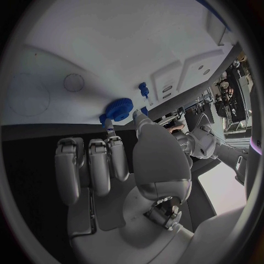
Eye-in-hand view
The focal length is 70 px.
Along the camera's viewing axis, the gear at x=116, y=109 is 13.8 centimetres out.
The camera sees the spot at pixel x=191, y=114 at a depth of 113.5 centimetres.
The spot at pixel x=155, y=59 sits 7.4 centimetres from the camera.
